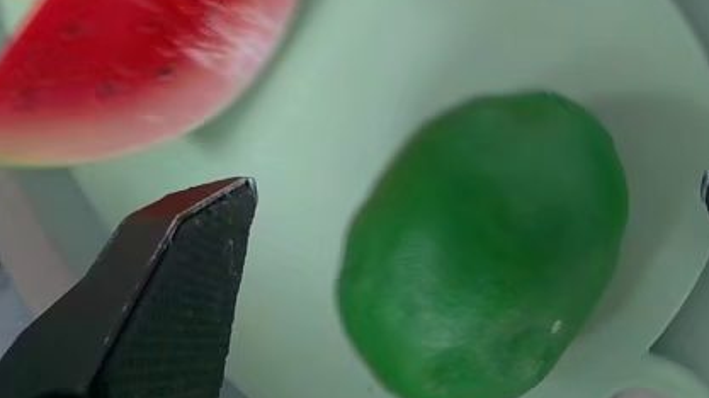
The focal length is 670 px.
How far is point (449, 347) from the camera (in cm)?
13.3
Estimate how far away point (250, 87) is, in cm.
21.6
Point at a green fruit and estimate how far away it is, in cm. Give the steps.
Pixel: (485, 250)
Edges: (385, 386), (583, 110)
Size in the image = √((583 − 385)² + (386 − 110)²) = 340 px
Physical size ≈ 7.0 cm
Distance from the camera = focal length × physical size / size in the image = 670 × 7.0 / 340 = 13.8 cm
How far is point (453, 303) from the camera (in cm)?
13.3
